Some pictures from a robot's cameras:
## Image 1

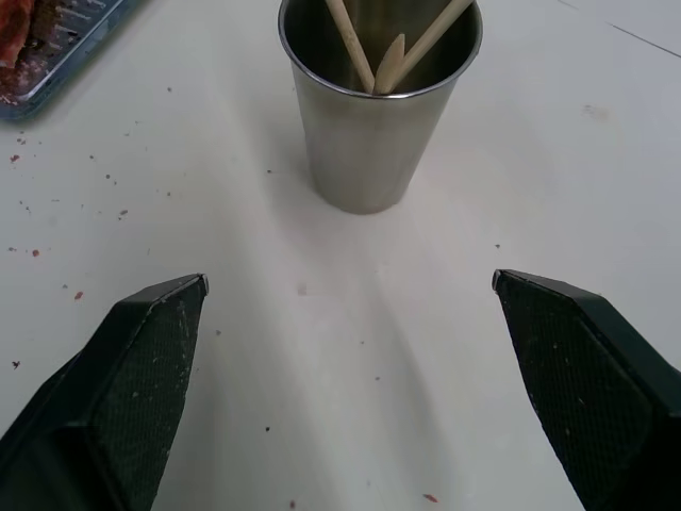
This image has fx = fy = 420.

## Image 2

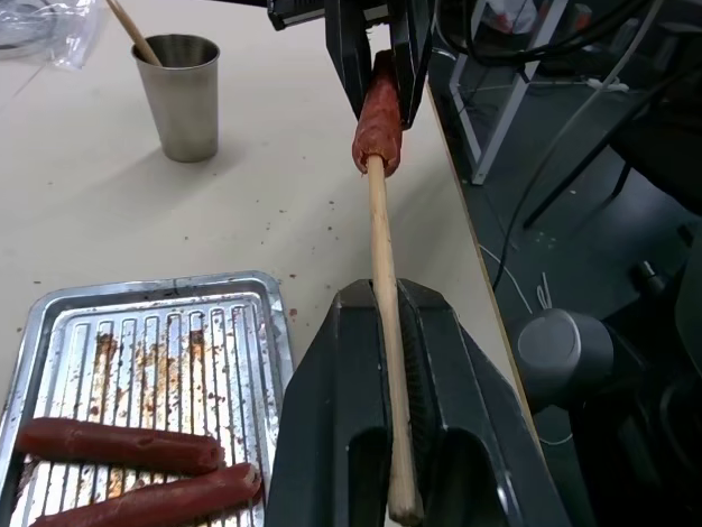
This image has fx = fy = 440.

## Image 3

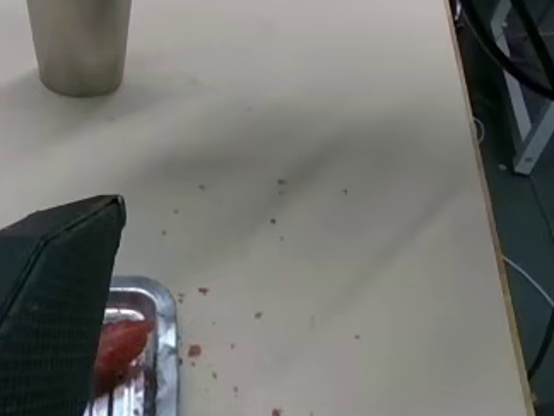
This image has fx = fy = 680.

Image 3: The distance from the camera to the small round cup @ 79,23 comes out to 33.3 cm.
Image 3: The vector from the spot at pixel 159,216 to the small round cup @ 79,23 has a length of 10.8 cm.
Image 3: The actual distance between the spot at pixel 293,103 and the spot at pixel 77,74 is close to 12.1 cm.
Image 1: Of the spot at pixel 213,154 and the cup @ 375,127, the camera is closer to the cup @ 375,127.
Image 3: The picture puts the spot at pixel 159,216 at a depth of 31.1 cm.
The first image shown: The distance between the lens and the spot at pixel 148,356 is 7.0 cm.
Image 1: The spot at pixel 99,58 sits 23.7 cm from the camera.
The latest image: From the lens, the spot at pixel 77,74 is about 35.8 cm away.
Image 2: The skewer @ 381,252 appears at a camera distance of 9.6 cm.
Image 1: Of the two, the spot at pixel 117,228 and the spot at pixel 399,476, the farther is the spot at pixel 117,228.
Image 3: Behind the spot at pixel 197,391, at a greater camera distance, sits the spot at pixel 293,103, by 14.6 cm.
